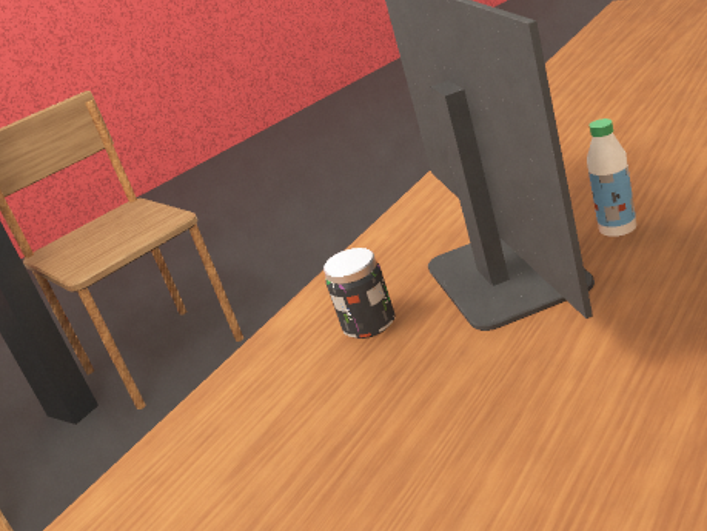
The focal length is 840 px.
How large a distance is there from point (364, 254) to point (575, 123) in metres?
0.647

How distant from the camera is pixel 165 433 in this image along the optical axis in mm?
1053

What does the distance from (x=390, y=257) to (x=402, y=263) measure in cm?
3.5

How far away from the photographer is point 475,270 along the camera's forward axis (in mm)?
1160

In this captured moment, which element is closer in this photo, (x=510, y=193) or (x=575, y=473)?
(x=575, y=473)

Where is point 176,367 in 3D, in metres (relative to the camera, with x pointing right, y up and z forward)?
(-0.570, -0.327, 2.738)

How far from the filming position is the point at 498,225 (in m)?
1.072

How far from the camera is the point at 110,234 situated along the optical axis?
2628 millimetres

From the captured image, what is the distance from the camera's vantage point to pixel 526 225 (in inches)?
37.77

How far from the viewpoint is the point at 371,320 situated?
1.091 meters

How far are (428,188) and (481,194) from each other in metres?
0.424

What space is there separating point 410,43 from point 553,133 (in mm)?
437

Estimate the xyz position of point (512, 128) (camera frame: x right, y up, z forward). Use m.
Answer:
(0.168, 0.145, 0.881)

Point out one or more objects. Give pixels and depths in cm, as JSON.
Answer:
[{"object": "jar", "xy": [359, 293], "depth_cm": 107.0}]

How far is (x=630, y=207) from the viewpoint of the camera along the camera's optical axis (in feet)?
3.722

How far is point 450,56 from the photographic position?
1.000m
